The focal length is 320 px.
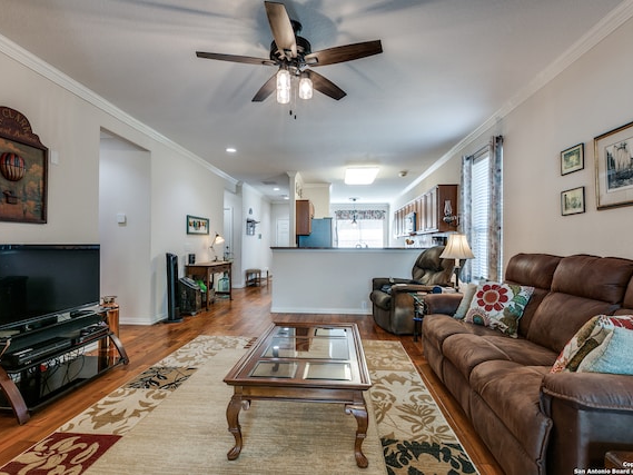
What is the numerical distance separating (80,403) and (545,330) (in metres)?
3.30

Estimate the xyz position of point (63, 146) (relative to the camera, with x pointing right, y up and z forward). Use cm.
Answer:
(-237, 86, 295)

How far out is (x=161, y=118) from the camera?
3.79 metres

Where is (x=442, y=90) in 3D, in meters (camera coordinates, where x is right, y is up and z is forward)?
(1.22, 1.43, 3.09)

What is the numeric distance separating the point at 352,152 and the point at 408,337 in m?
2.95

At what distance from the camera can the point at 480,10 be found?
204 centimetres

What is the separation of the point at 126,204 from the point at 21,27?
2420 mm

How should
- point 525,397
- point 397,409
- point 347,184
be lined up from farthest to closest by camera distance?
point 347,184, point 397,409, point 525,397

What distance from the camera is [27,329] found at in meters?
2.26

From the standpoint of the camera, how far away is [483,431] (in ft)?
5.64

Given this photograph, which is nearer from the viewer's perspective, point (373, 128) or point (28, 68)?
point (28, 68)

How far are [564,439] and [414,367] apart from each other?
176cm

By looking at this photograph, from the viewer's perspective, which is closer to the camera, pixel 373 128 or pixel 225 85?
pixel 225 85

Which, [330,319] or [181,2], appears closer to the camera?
[181,2]

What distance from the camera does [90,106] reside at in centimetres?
324

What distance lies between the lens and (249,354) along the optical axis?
2.00 meters

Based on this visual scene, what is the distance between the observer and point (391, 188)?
8.21m

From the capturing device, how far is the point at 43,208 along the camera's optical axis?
2722mm

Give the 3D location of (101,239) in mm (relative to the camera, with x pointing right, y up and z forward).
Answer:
(-3009, -31, 4398)

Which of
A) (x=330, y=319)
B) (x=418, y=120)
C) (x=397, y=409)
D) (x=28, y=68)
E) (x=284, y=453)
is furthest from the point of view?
(x=330, y=319)

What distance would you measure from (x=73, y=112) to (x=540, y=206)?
4.51 metres

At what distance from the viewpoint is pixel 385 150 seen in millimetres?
5034

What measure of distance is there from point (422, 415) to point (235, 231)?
6460mm
